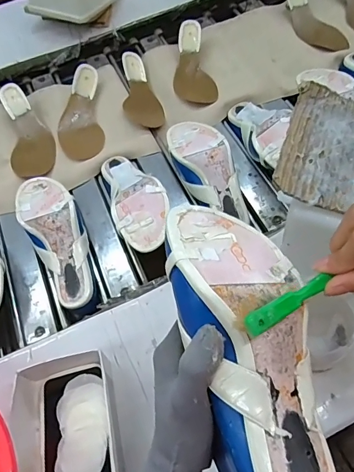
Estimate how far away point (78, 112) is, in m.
0.75
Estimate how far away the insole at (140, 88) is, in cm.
80.7
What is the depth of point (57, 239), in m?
0.57
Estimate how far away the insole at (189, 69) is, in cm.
81.2
